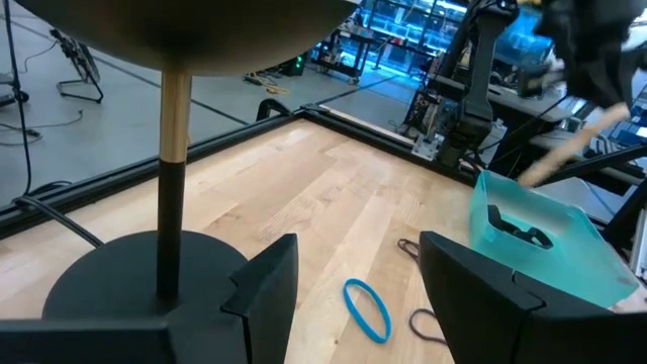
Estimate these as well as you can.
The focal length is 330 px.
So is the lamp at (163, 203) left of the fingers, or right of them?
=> left
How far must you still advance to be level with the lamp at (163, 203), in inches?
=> 3.8 inches
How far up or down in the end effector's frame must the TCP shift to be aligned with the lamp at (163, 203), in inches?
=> 1.1 inches down
